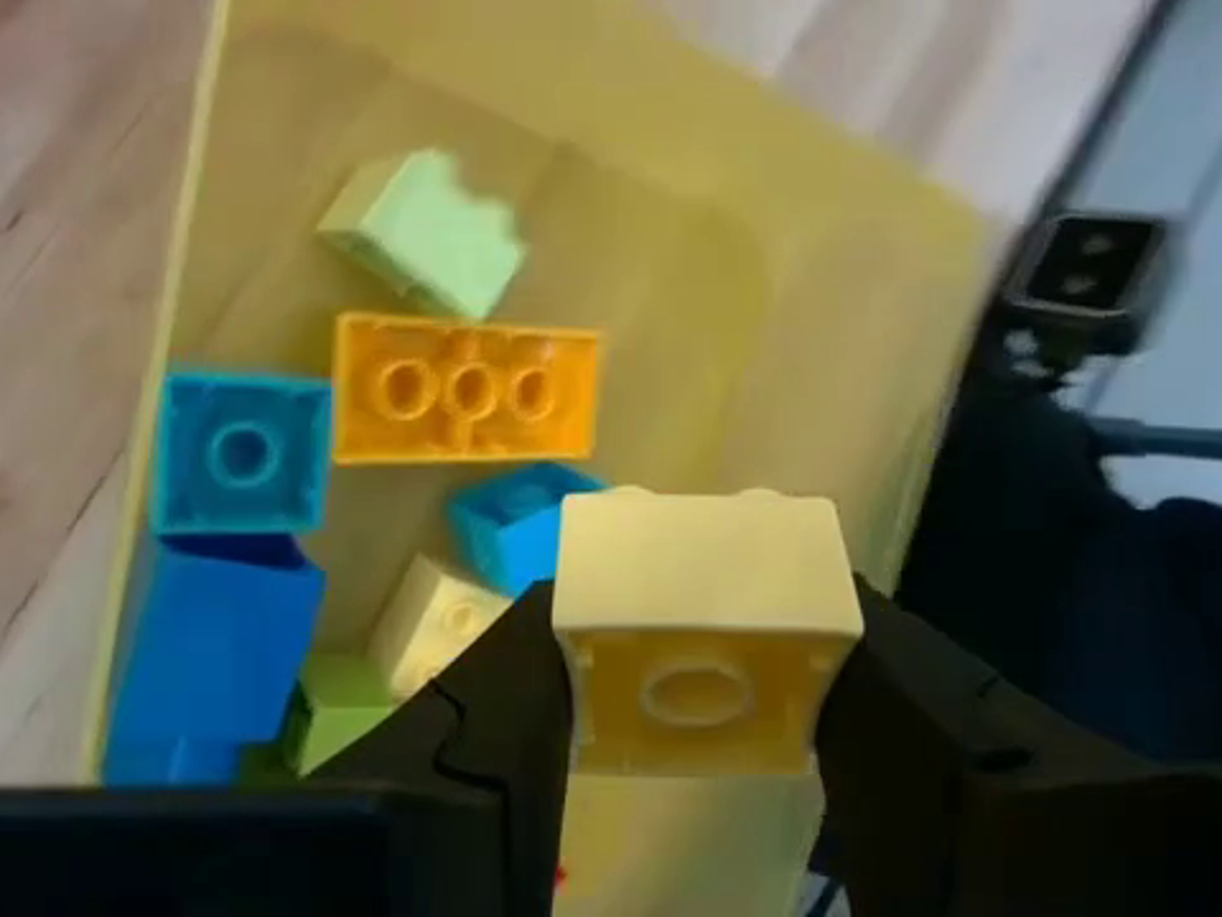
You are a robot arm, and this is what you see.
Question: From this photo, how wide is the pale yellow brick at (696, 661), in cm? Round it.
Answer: 3 cm

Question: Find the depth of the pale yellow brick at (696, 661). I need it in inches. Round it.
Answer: 3 in

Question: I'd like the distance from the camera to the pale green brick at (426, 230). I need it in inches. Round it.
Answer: 6 in

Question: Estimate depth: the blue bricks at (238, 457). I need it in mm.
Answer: 164 mm

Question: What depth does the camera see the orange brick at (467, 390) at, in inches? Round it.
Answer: 7 in

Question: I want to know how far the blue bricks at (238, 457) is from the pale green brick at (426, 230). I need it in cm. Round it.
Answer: 6 cm

